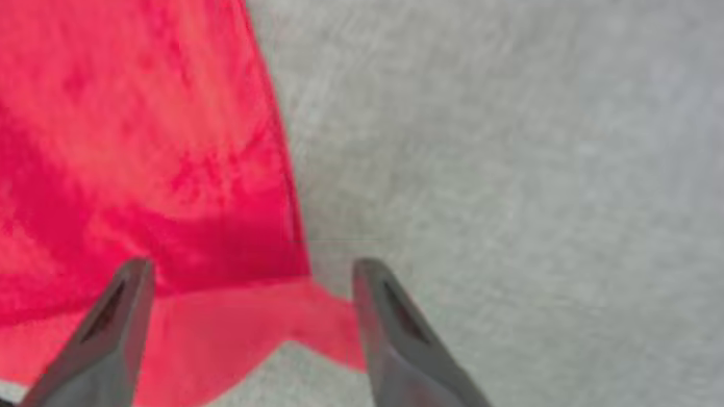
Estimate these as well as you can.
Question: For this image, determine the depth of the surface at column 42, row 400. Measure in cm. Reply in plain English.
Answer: From where the picture was taken, the surface at column 42, row 400 is about 6.3 centimeters away.

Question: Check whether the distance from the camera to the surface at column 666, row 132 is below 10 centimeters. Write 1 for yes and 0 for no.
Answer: 0

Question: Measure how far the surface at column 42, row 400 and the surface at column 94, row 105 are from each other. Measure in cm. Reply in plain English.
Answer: The distance separating the surface at column 42, row 400 and the surface at column 94, row 105 is roughly 8.6 centimeters.

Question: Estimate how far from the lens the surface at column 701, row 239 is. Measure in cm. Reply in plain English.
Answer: The surface at column 701, row 239 has a depth from the camera of 16.4 centimeters.

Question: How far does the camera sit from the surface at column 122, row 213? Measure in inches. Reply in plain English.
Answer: The surface at column 122, row 213 sits 5.2 inches from the camera.

